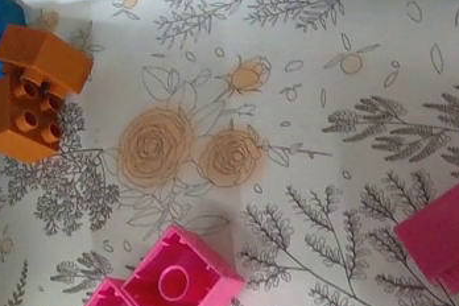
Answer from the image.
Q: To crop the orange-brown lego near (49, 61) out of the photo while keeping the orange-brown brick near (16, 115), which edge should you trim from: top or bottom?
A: top
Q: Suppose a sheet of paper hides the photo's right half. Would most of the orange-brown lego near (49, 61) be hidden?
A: no
